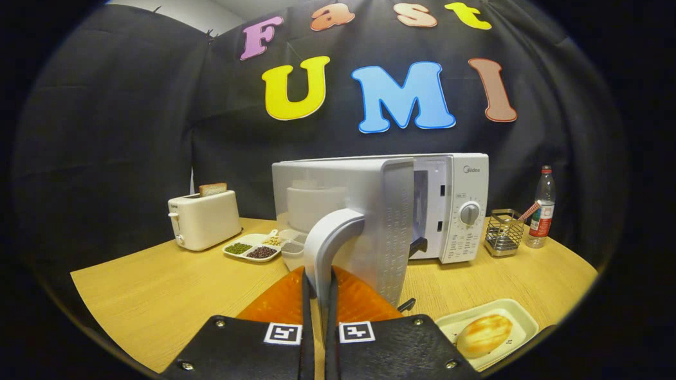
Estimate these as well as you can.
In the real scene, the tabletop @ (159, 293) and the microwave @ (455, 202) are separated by 58 centimetres, point to point.
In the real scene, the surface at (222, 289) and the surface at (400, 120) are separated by 72 centimetres, point to point.
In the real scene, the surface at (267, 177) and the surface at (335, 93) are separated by 45 centimetres, point to point.
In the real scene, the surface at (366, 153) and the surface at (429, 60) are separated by 48 centimetres, point to point.
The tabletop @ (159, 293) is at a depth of 24 centimetres.
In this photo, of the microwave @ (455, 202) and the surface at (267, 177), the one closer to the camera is the microwave @ (455, 202).
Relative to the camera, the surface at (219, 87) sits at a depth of 81 centimetres.
